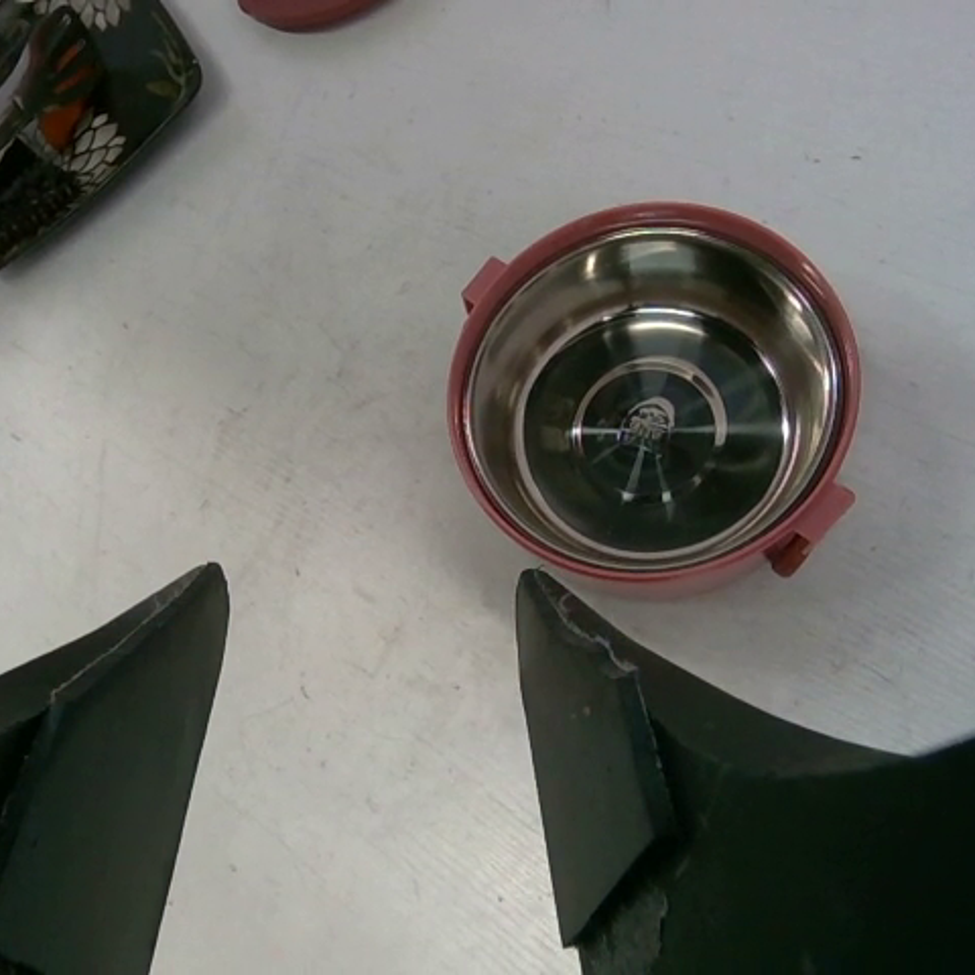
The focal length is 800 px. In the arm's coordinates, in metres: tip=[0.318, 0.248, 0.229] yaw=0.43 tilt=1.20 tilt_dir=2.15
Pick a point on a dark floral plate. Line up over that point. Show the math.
Dark floral plate: pixel (39, 183)
Spot straight below the gripper: (555, 669)
Offset right in the picture ~ -0.293 m
Offset up in the picture ~ 0.289 m
Picture right, in the arm's axes = (cos(yaw), sin(yaw)) = (cos(0.43), sin(0.43)) = (0.909, 0.417)
Picture up, in the arm's axes = (-sin(yaw), cos(yaw)) = (-0.417, 0.909)
Move = offset right * picture right + offset up * picture up = -0.293 * (0.909, 0.417) + 0.289 * (-0.417, 0.909) = (-0.387, 0.141) m
New position = tip + move = (0.318, 0.248) + (-0.387, 0.141) = (-0.069, 0.389) m
Length of the move = sqrt((-0.387)**2 + 0.141**2) = 0.412 m
Lined up before moving (within 0.02 m)? 0.412 >= 0.02, so no
